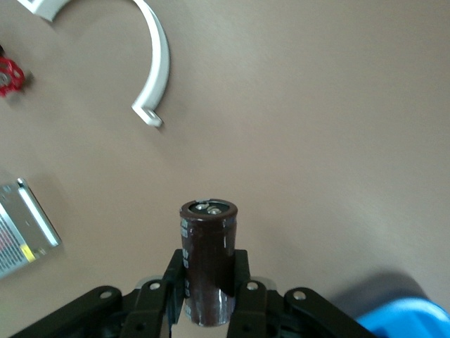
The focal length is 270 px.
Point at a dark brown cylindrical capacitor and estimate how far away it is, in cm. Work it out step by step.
Location: (208, 220)
Edges: (183, 263), (233, 263)
Apparent size = 233 - 183 = 50 px
True size: about 2.5 cm
Distance = focal length * true size / apparent size = 270 * 2.5 / 50 = 13.5 cm
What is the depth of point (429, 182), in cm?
27.8
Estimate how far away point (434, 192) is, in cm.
27.9
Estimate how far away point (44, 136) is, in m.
0.338
